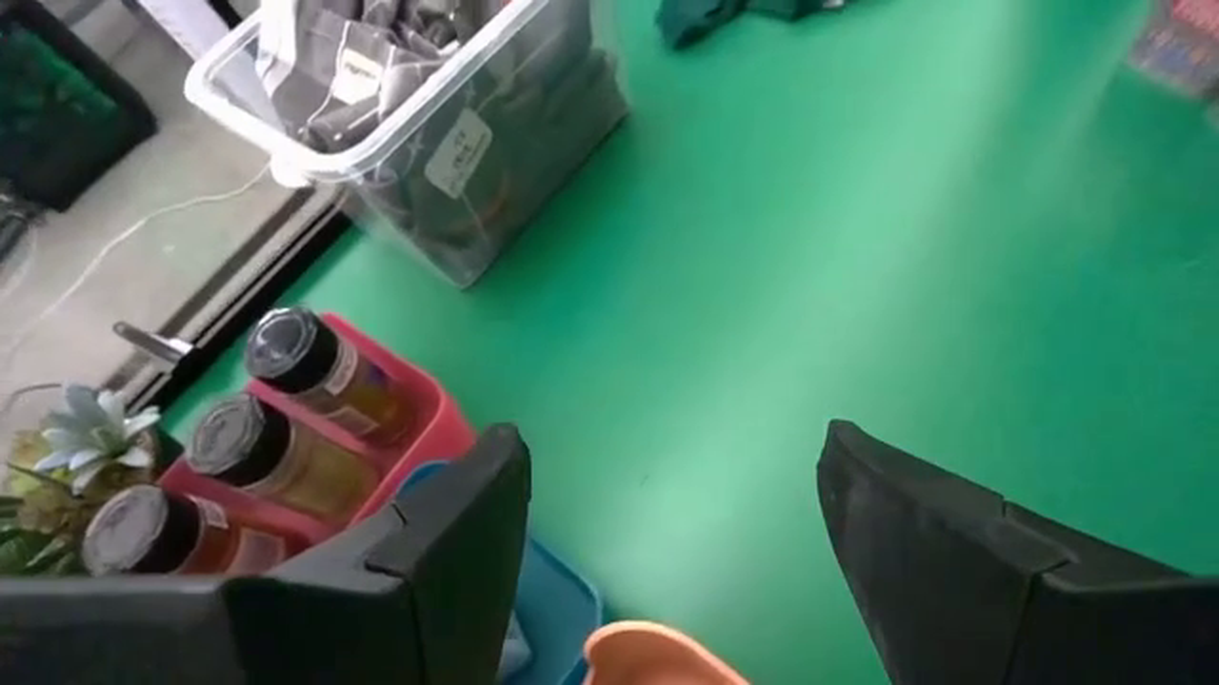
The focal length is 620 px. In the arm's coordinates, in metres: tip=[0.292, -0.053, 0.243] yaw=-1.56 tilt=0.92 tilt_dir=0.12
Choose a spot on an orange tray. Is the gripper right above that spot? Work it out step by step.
Orange tray: at (648, 655)
Where the gripper would land: (709, 636)
Offset right in the image ≈ -0.025 m
Offset up in the image ≈ -0.014 m
Image right, in the arm's axes = (cos(yaw), sin(yaw)) = (cos(-1.56), sin(-1.56)) = (0.011, -1.000)
Image up, in the arm's axes = (-sin(yaw), cos(yaw)) = (1.000, 0.011)
Move = offset right · image right + offset up · image up = -0.025 · (0.011, -1.000) + (-0.014) · (1.000, 0.011) = (-0.014, 0.025) m
Target = tip + move = (0.292, -0.053) + (-0.014, 0.025) = (0.278, -0.028) m
Distance to move = √((-0.014)² + 0.025²) = 0.029 m
Lined up (within 0.02 m)? 0.029 ≥ 0.02, so no
